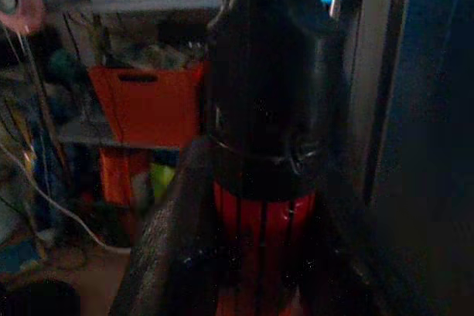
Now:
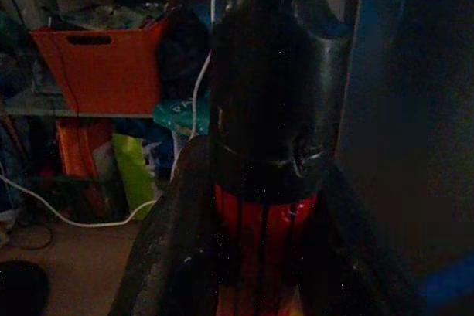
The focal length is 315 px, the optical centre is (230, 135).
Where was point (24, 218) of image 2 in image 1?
[63, 238]
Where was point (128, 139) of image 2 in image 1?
[165, 169]
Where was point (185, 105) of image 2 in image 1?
hidden
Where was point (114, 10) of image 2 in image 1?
[160, 49]
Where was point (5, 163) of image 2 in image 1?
[52, 185]
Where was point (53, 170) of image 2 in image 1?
[94, 194]
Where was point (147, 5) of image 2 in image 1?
[190, 45]
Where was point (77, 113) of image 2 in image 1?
[121, 143]
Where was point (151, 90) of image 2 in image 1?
[191, 125]
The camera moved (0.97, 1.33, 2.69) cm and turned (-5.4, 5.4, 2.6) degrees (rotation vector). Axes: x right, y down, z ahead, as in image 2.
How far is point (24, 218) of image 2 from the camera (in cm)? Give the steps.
Same point in image 1: (63, 238)
Lens distortion: small
Corrected for the turn = (63, 238) rotated by (5.4, -5.4, -2.6) degrees = (33, 219)
Parallax in x = 33 - 24 = 9 px, too small to triangulate
Estimated depth: about 100.4 cm
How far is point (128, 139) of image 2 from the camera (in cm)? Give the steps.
Same point in image 1: (165, 169)
Lens distortion: small
Corrected for the turn = (165, 169) rotated by (5.4, -5.4, -2.6) degrees = (135, 143)
Parallax in x = 135 - 128 = 7 px, too small to triangulate
Estimated depth: about 82.2 cm
